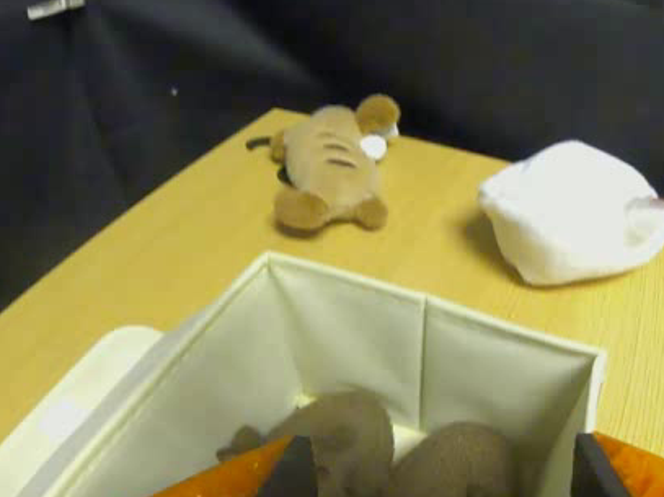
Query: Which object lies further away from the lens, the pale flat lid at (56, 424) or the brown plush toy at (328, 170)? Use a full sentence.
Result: Checking the pale flat lid at (56, 424) against the brown plush toy at (328, 170), the farther from the camera turns out to be the brown plush toy.
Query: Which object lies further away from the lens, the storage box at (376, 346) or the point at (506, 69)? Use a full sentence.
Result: Checking the storage box at (376, 346) against the point at (506, 69), the farther from the camera turns out to be the point at (506, 69).
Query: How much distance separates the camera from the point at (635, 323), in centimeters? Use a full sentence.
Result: The camera sees the point at (635, 323) at a depth of 42.4 cm.
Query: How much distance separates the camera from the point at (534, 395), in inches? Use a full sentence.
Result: Along the camera's viewing axis, the point at (534, 395) is 9.8 in out.
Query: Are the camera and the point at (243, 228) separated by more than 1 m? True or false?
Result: false
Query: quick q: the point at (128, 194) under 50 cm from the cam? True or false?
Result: false
